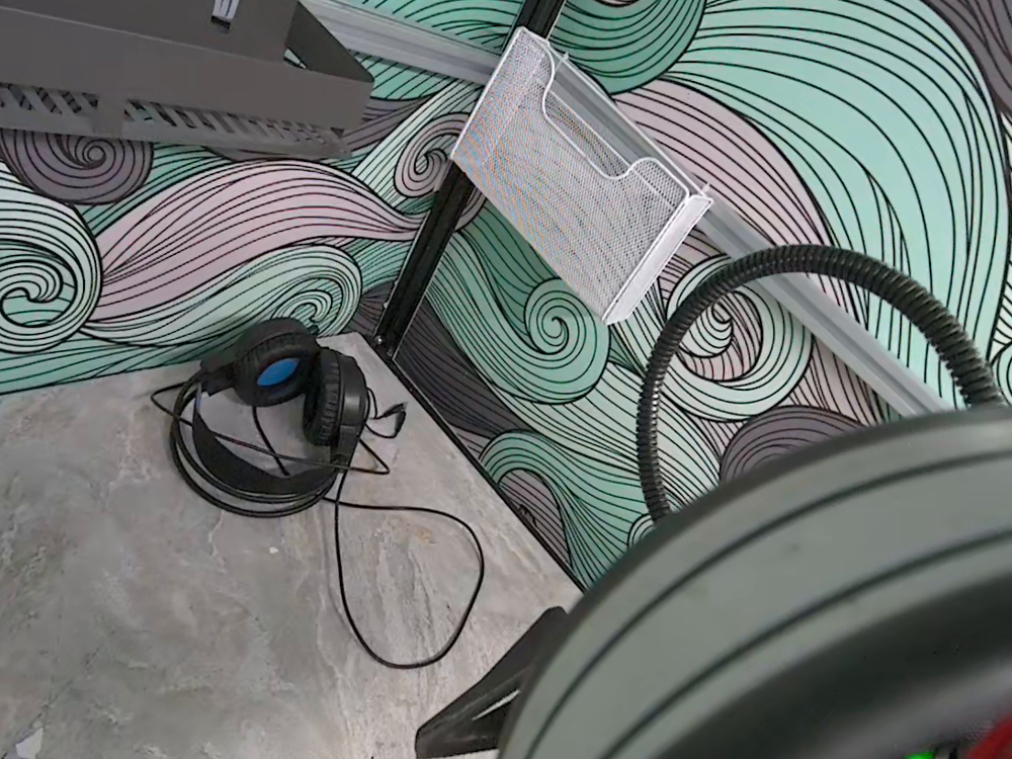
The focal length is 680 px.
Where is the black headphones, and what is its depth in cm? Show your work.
Pixel: (274, 366)
Endpoints: (199, 491), (341, 354)
Apparent span = √((341 − 199)² + (491 − 354)²) = 197 px
True span ≈ 20.0 cm
Distance = focal length × true span ÷ apparent span = 680 × 20.0 ÷ 197 = 69.0 cm
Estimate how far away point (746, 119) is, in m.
0.70
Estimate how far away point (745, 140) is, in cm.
70.3
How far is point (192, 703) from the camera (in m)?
0.55
